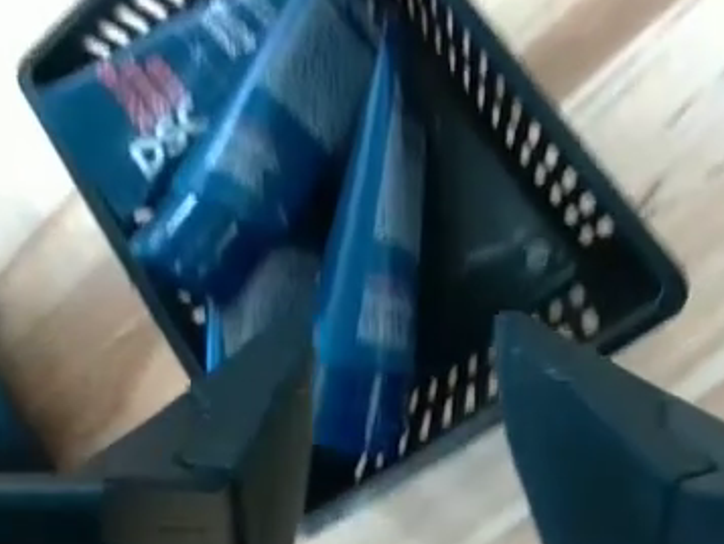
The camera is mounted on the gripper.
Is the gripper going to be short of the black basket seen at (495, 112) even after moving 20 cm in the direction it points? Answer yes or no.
No.
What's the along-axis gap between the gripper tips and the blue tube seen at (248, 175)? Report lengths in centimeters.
6.5 cm.
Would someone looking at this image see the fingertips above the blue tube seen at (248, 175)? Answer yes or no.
No.
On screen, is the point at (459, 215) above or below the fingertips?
Above.
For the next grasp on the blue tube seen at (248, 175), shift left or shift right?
Left.
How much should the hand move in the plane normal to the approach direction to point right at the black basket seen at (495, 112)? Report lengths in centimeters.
Right 3.0 cm; up 2.6 cm.
